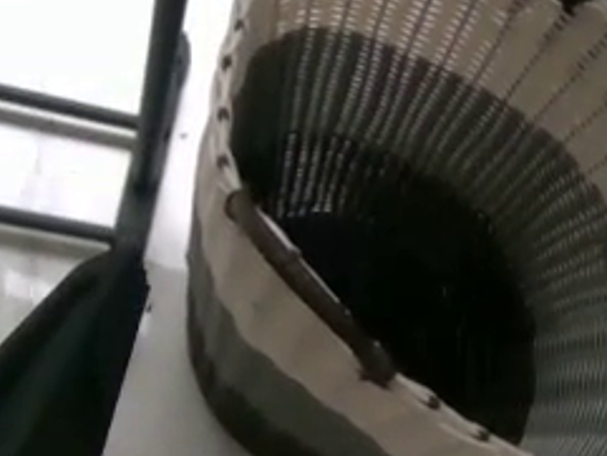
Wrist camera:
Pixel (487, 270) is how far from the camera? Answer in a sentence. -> The distance from the camera to pixel (487, 270) is 87.9cm.
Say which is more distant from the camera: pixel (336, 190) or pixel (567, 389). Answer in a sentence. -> From the camera's viewpoint, the farther of pixel (336, 190) and pixel (567, 389) is pixel (336, 190).
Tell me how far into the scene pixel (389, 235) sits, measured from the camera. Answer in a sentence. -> The estimated depth of pixel (389, 235) from the camera is 93.4cm.
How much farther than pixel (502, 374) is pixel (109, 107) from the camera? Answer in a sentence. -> From the camera, pixel (109, 107) is more distant than pixel (502, 374) by 14.3cm.
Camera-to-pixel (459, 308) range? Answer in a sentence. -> Pixel (459, 308) has a depth from the camera of 91.3cm.
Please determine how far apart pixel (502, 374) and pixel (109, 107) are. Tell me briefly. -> Straight-line distance, pixel (502, 374) to pixel (109, 107): 54.9cm.
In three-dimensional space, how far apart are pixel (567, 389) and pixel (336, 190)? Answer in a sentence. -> distance from pixel (567, 389) to pixel (336, 190) is roughly 33.1cm
